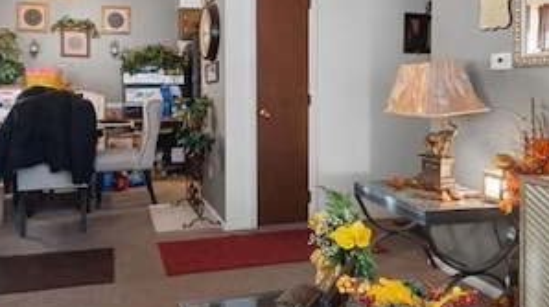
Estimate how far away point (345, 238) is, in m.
1.208
